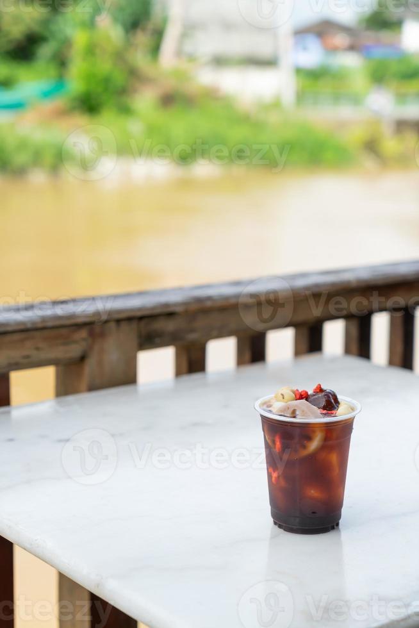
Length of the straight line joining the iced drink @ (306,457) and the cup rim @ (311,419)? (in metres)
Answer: 0.03
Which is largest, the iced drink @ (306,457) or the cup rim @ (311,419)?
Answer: iced drink
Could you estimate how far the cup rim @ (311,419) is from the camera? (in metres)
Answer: 1.21
